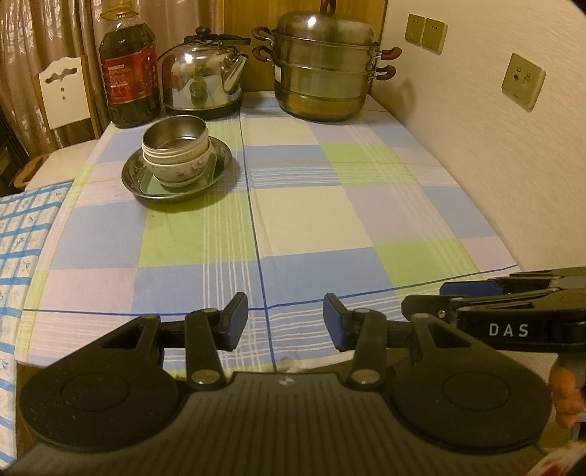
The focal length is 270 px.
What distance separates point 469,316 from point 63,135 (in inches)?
88.26

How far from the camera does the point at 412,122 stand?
2.220 ft

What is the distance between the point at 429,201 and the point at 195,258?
43.3 centimetres

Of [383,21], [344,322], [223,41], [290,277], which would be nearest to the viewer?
[344,322]

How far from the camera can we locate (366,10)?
0.630m

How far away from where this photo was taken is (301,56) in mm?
547

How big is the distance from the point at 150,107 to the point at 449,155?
0.782 metres

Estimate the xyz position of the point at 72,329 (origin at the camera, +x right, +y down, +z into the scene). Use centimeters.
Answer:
(-29.1, 13.3, 26.6)

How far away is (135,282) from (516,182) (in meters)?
0.670

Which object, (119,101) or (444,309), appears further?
(119,101)

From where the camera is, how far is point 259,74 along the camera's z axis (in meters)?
0.756

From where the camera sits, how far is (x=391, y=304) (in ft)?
1.091

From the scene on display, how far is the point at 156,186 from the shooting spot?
0.460 meters

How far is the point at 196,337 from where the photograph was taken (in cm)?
7.9

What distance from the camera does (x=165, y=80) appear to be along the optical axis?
582 mm

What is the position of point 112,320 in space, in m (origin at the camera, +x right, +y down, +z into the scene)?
(-0.227, 0.116, 0.288)

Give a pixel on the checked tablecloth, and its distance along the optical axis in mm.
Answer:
(329, 219), 431 mm

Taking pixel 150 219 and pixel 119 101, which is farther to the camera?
pixel 119 101

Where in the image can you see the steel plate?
(143, 186)
